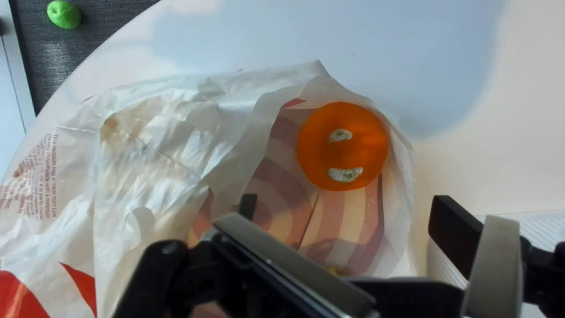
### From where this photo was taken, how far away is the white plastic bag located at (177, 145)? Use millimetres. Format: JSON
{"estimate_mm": 190}

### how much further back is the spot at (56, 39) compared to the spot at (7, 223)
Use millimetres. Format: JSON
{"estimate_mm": 844}

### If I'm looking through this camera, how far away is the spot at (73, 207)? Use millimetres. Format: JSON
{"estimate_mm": 269}

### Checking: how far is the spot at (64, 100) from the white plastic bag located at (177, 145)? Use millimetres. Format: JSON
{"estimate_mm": 217}

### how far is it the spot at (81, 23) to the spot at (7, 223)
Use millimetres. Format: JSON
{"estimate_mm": 1073}

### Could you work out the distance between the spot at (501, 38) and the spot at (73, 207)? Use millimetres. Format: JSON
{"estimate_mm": 388}

